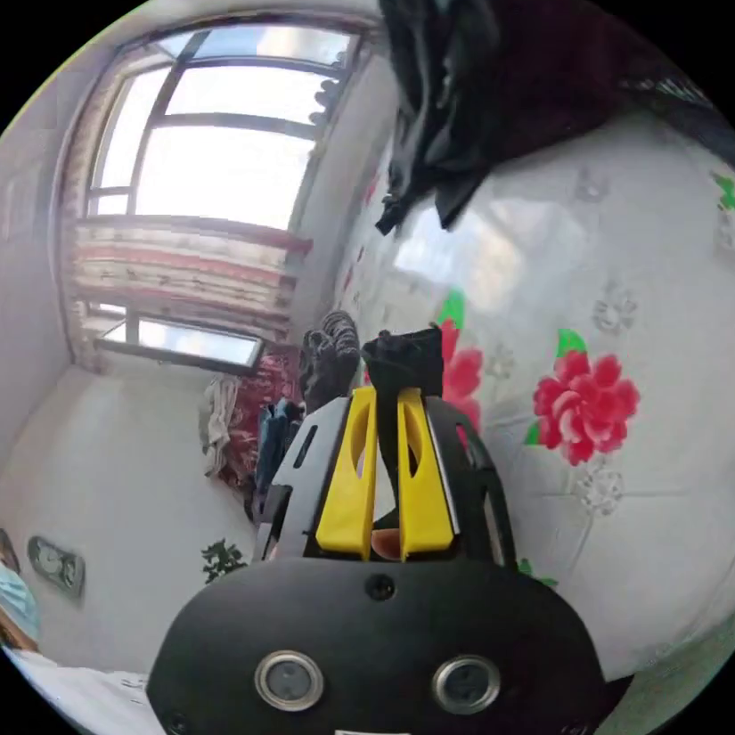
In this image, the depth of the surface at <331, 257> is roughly 6.4 ft.
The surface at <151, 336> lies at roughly 6.0 ft from the camera.
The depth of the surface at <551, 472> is 0.5 ft.
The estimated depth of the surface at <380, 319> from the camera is 2.3 ft.
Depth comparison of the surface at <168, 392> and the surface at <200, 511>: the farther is the surface at <168, 392>.
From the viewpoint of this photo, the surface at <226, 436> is 5.0 ft away.
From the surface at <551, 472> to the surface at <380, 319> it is 1.9 ft.
